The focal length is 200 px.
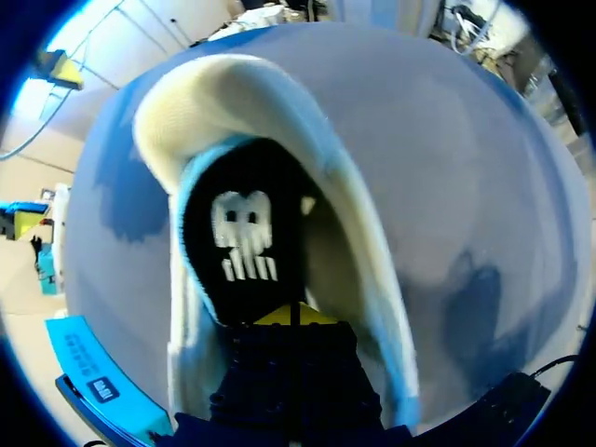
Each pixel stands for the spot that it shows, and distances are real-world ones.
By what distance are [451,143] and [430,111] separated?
1.47 inches

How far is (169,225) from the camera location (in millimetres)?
167

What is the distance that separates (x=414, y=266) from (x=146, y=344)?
0.306 meters

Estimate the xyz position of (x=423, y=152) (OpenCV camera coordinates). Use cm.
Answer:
(10.3, -6.2, 12.8)

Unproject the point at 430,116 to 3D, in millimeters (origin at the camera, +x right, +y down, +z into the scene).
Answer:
(124, -102, 128)

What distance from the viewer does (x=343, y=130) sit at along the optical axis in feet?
0.468

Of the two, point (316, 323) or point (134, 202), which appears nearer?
point (316, 323)

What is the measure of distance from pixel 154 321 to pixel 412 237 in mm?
268

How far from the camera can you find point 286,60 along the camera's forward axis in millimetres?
165

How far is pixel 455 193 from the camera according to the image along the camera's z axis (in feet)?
0.391

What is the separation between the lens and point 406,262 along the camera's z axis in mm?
124

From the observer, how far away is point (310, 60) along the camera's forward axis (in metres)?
0.159

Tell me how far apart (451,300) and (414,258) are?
52mm

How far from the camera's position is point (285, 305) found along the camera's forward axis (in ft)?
0.336

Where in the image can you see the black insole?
[244,246]

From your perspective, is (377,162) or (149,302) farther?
(149,302)

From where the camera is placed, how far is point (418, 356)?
4.38 inches

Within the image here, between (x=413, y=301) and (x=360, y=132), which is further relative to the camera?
(x=360, y=132)
